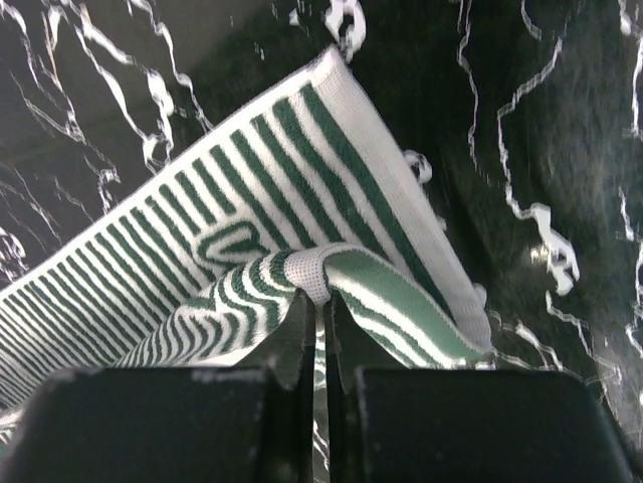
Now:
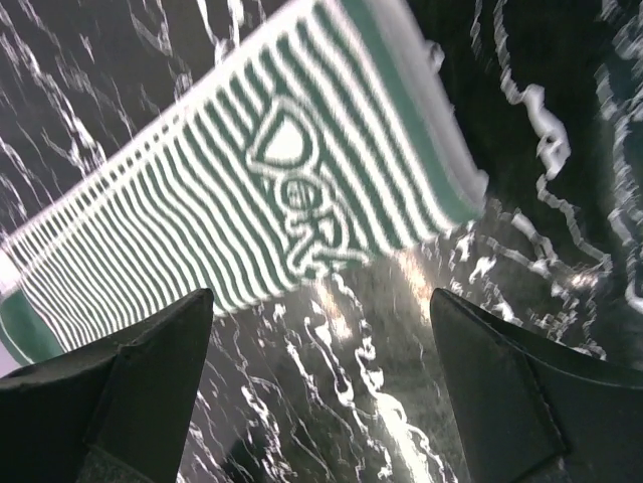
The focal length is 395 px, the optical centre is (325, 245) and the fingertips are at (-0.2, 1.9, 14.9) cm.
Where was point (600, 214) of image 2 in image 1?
[611, 330]
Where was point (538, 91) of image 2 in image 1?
[544, 209]
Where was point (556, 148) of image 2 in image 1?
[568, 266]
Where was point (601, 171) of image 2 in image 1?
[615, 292]
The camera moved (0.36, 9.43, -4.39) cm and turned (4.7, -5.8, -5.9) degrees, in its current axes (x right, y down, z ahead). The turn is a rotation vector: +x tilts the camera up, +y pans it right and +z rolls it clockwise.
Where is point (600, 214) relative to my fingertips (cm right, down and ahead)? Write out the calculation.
Match in image 1: (611, 330)
Lens distortion: small
With the camera's turn undone = (611, 330) rotated by (-4.7, 5.8, 5.9) degrees = (672, 408)
Disparity in y = 408 - 214 = 194 px
Pixels from centre = 408 - 245 = 163 px
Depth = (focal length × move down - pixels from centre × move ahead) / disparity = (395 × 9.43 - 163 × (-4.39)) / 194 = (3724.85 - (-715.57)) / 194 = 4440.42 / 194 = 22.9 cm
Right of the camera ≈ 16.2 cm
Down from the camera ≈ -1.8 cm
From the fingertips = (right, down, depth) - fingertips = (16.2, -1.8, 22.9) - (-0.2, 1.9, 14.9) = (16.4, -3.7, 8.0) cm
Would closing now pinch that exact spot? no
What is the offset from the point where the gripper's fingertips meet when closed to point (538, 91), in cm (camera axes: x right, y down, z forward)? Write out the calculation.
Match in image 1: (544, 209)
Lens distortion: small
With the camera's turn undone = (544, 209) rotated by (-4.7, 5.8, 5.9) degrees = (600, 266)
Disparity in y = 266 - 91 = 175 px
Pixels from centre = 266 - 245 = 21 px
Depth = (focal length × move down - pixels from centre × move ahead) / disparity = (395 × 9.43 - 21 × (-4.39)) / 175 = (3724.85 - (-92.19)) / 175 = 3817.04 / 175 = 21.8 cm
Right of the camera ≈ 11.9 cm
Down from the camera ≈ -8.6 cm
From the fingertips = (right, down, depth) - fingertips = (11.9, -8.6, 21.8) - (-0.2, 1.9, 14.9) = (12.1, -10.5, 6.9) cm
Would closing now pinch that exact spot? no
